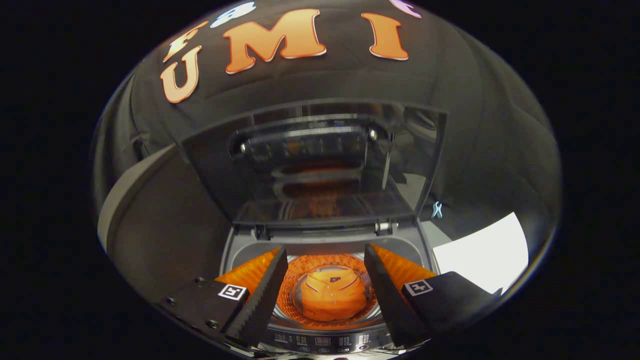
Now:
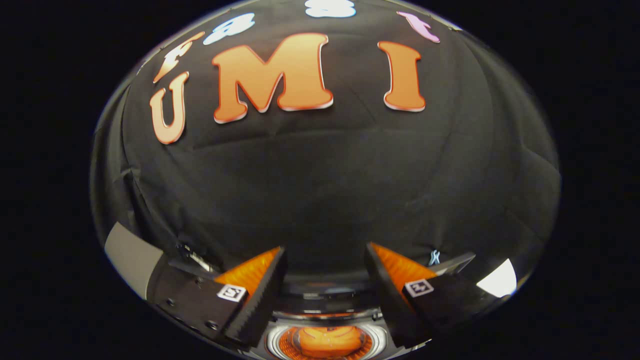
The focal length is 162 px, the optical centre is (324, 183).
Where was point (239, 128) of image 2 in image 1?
[248, 75]
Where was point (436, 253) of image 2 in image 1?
[438, 205]
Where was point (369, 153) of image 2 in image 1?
[360, 89]
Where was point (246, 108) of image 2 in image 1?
[254, 60]
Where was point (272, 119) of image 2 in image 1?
[276, 65]
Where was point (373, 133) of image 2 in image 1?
[362, 73]
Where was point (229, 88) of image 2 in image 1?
[239, 49]
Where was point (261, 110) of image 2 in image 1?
[267, 60]
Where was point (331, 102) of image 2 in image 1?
[324, 51]
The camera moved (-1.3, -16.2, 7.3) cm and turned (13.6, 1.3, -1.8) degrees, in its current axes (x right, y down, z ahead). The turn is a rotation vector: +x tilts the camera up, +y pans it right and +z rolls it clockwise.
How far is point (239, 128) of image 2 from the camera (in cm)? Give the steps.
In image 1: (248, 75)
Lens distortion: too large to triangulate
Depth ≈ 42.9 cm
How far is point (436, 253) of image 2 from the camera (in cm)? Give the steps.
In image 1: (438, 205)
Lens distortion: too large to triangulate
Depth ≈ 92.9 cm
